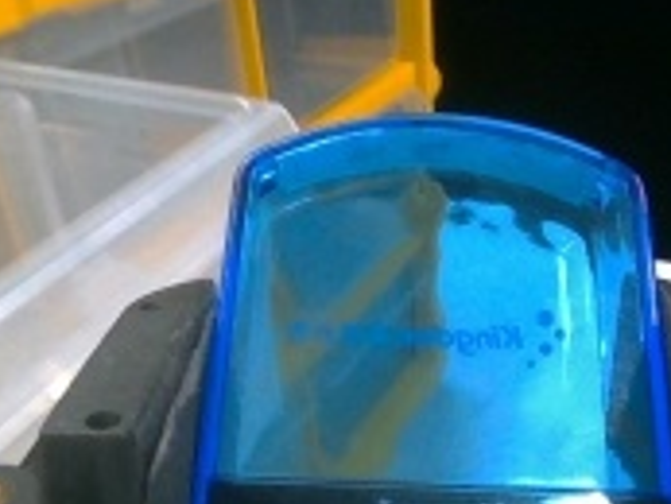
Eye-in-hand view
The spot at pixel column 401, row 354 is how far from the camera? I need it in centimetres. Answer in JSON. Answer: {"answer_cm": 9}
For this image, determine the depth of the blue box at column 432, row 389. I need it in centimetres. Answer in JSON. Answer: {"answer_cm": 8}
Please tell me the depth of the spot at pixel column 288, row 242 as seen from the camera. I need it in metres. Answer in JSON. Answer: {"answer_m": 0.09}
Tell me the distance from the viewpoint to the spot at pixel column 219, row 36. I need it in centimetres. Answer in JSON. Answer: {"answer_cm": 30}
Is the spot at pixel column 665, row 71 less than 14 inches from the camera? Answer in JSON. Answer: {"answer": false}
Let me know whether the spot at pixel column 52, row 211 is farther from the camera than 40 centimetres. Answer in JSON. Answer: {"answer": false}
